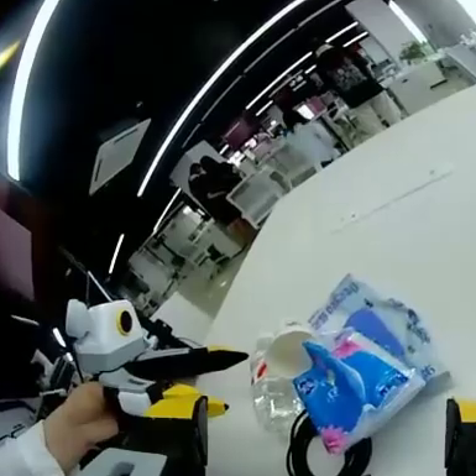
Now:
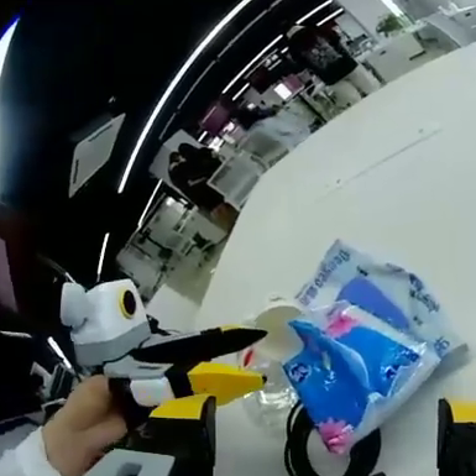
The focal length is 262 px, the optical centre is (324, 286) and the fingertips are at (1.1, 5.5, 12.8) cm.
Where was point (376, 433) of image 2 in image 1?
[367, 441]
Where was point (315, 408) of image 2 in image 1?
[319, 417]
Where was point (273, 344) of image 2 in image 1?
[285, 362]
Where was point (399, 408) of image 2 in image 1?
[388, 420]
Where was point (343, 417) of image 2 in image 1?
[341, 424]
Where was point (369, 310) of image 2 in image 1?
[371, 338]
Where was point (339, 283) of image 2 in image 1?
[347, 312]
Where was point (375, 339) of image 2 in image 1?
[373, 362]
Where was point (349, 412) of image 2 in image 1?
[346, 421]
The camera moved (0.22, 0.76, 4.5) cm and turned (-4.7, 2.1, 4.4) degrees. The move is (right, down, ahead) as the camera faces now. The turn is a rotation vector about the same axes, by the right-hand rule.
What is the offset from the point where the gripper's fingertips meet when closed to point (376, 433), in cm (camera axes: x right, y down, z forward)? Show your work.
Same point in image 1: (367, 441)
Lens distortion: too large to triangulate
Depth by eye: about 19.2 cm
Right of the camera: about 4.4 cm
Down from the camera: about 12.3 cm
Offset = (right, down, depth) - fingertips = (4.4, 12.3, 19.2) - (1.1, 5.5, 12.8) = (3.3, 6.8, 6.4) cm
Between the fingers? no
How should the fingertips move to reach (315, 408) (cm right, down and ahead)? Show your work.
Same point in image 1: (319, 417)
Lens distortion: too large to triangulate
Depth by eye: about 20.4 cm
Right of the camera: about -0.7 cm
Down from the camera: about 10.3 cm
Offset = (right, down, depth) - fingertips = (-0.7, 10.3, 20.4) - (1.1, 5.5, 12.8) = (-1.8, 4.8, 7.6) cm
Between the fingers? no
